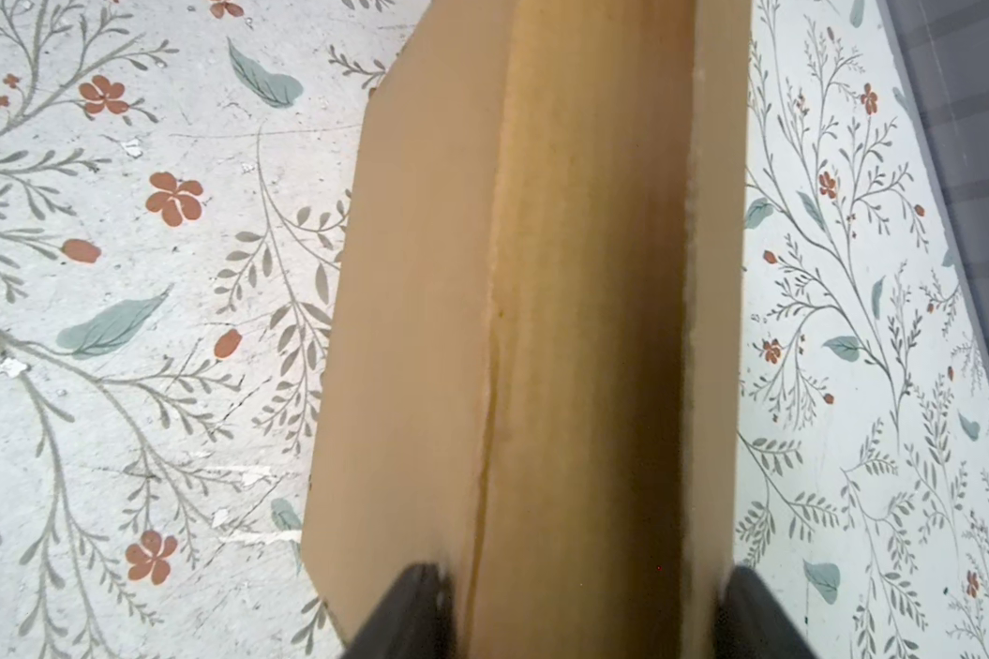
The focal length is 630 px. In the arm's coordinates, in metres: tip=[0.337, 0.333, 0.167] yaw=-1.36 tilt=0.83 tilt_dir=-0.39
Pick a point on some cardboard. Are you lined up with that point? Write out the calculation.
Cardboard: at (529, 420)
Going straight down, the gripper lands at: (571, 599)
Offset right in the image ≈ -0.006 m
Offset up in the image ≈ 0.025 m
Image right, in the arm's axes = (cos(yaw), sin(yaw)) = (cos(-1.36), sin(-1.36)) = (0.209, -0.978)
Image up, in the arm's axes = (-sin(yaw), cos(yaw)) = (0.978, 0.209)
Move = offset right × image right + offset up × image up = -0.006 × (0.209, -0.978) + 0.025 × (0.978, 0.209) = (0.023, 0.011) m
Goal = tip + move = (0.337, 0.333) + (0.023, 0.011) = (0.360, 0.344) m
Length of the move = √(0.023² + 0.011²) = 0.025 m
Lined up (within 0.02 m)? 0.025 ≥ 0.02, so no
